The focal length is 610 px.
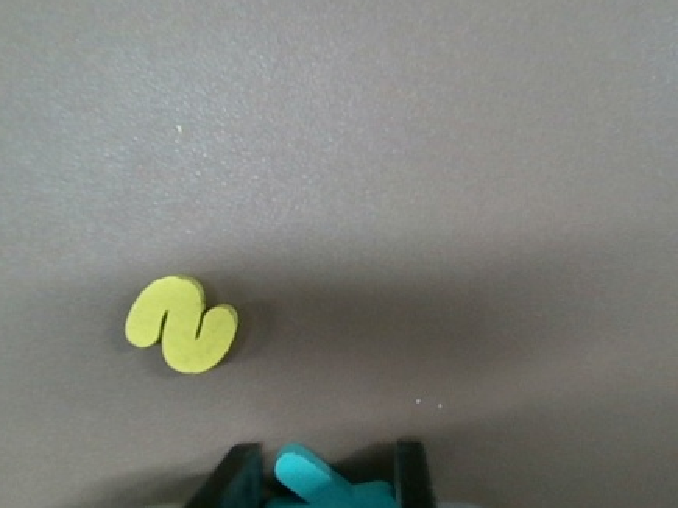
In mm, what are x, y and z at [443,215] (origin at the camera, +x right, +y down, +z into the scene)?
(27, -10, 157)

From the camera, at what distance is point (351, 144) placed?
0.506 feet

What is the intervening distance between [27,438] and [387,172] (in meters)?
0.112

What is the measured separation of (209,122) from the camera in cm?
15.1

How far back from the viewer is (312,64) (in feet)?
0.499

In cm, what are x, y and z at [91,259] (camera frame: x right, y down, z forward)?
(-6.1, 0.1, 15.1)

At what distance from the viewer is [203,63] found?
15.0cm

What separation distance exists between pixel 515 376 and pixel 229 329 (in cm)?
7.6

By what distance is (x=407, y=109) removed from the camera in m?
0.155

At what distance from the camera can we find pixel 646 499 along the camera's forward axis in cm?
16.6

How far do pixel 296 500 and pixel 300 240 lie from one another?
0.224 ft

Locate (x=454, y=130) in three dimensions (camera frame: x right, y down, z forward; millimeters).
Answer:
(30, -32, 156)

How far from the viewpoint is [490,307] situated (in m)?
0.160

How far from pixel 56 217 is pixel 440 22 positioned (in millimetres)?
108

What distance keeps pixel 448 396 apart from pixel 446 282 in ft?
0.100

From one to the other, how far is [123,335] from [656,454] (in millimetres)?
148

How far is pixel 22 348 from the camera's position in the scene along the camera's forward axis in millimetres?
151

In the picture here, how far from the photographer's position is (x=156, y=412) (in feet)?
0.506
